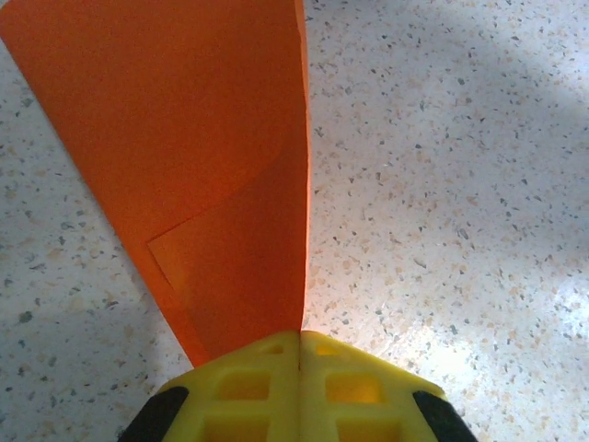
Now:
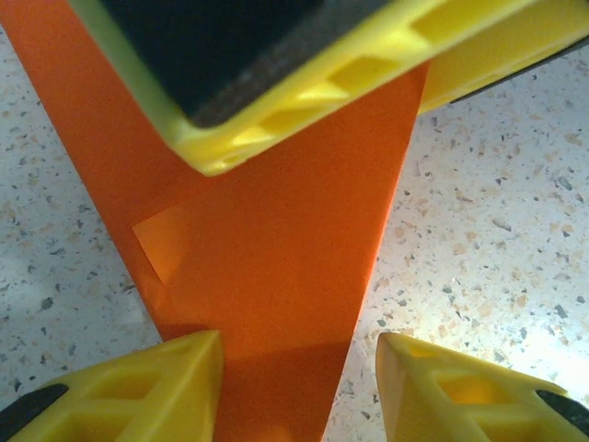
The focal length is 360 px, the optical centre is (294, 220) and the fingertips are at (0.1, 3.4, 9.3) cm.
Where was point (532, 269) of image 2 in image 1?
[437, 297]
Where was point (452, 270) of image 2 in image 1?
[383, 296]
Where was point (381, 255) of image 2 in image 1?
[331, 283]
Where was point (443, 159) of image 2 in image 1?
[382, 208]
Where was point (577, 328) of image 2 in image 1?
[463, 342]
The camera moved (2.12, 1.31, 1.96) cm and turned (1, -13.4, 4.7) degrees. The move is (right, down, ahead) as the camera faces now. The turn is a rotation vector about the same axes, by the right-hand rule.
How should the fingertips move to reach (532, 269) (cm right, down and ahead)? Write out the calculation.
In image 1: (437, 297)
Lens distortion: small
Corrected for the turn = (437, 297) rotated by (-1, 13.4, -4.7) degrees = (555, 297)
Disparity in y = 297 - 269 = 28 px
Pixels from centre = 297 - 220 = 77 px
Depth = (focal length · move down - pixels from centre · move ahead) / disparity = (360 · 1.31 - 77 · 1.96) / 28 = (471.6 - 150.92) / 28 = 320.68 / 28 = 11.5 cm
Right of the camera = (x - centre x) · depth / focal length = (532 - 294) · 11.5 / 360 = 7.6 cm
Down from the camera = (y - centre y) · depth / focal length = (269 - 220) · 11.5 / 360 = 1.6 cm
From the fingertips = (right, down, depth) - fingertips = (7.6, 1.6, 11.5) - (0.1, 3.4, 9.3) = (7.5, -1.8, 2.2) cm
Would the fingertips close on that exact spot? no
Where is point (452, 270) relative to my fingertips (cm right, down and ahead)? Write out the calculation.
In image 1: (383, 296)
Lens distortion: small
Corrected for the turn = (383, 296) rotated by (-1, 13.4, -4.7) degrees = (487, 298)
Disparity in x = 487 - 452 = 35 px
Pixels from centre = 487 - 294 = 193 px
Depth = (focal length · move right - pixels from centre · move ahead) / disparity = (360 · 2.12 - 193 · 1.96) / 35 = (763.2 - 378.28) / 35 = 384.92 / 35 = 11.0 cm
Right of the camera = (x - centre x) · depth / focal length = (452 - 294) · 11.0 / 360 = 4.8 cm
Down from the camera = (y - centre y) · depth / focal length = (270 - 220) · 11.0 / 360 = 1.5 cm
From the fingertips = (right, down, depth) - fingertips = (4.8, 1.5, 11.0) - (0.1, 3.4, 9.3) = (4.7, -1.9, 1.7) cm
Would the fingertips close on that exact spot? no
